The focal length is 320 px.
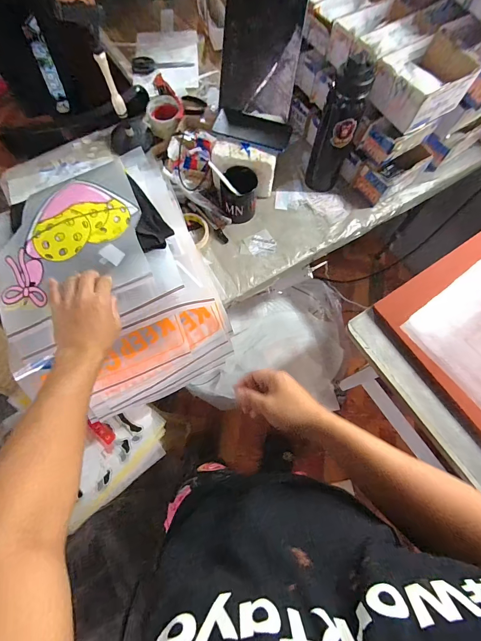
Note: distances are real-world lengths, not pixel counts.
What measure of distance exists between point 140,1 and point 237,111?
0.792m

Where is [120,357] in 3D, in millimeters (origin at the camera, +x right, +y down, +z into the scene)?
(-239, 74, 638)

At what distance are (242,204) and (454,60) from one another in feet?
1.701

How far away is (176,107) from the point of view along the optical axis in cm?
86.9

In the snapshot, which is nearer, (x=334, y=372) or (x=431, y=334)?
(x=431, y=334)

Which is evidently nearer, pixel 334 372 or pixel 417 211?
pixel 334 372

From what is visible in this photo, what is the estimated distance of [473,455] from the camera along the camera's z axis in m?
0.509

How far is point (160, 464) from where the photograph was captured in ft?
4.366

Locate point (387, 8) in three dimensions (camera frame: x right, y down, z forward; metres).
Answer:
(0.332, -0.704, 0.722)

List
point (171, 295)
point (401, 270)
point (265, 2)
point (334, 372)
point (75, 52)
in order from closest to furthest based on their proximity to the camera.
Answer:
point (171, 295), point (265, 2), point (334, 372), point (75, 52), point (401, 270)

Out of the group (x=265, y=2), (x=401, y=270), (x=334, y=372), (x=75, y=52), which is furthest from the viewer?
(x=401, y=270)

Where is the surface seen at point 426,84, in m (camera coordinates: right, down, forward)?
(0.387, -0.492, 0.668)

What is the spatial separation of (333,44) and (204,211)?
45.1cm

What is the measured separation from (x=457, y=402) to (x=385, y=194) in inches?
21.18

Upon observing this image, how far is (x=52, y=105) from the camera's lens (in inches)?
49.15

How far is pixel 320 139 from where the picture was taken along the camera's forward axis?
71.7cm

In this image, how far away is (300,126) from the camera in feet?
2.840

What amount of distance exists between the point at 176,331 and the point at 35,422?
1.115ft

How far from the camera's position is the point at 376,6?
69.9cm

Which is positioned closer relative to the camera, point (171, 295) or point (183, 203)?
point (171, 295)

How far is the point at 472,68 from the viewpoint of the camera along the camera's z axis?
638mm

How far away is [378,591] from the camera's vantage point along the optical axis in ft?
0.692

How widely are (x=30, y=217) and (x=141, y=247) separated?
222 millimetres
